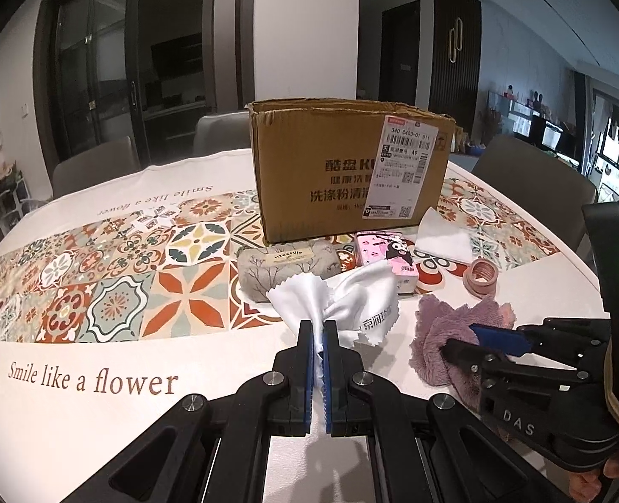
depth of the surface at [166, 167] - 60 centimeters.
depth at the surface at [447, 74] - 190 centimeters.
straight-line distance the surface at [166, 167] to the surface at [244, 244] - 48 centimeters.
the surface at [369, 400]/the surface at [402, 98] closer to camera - The surface at [369, 400].
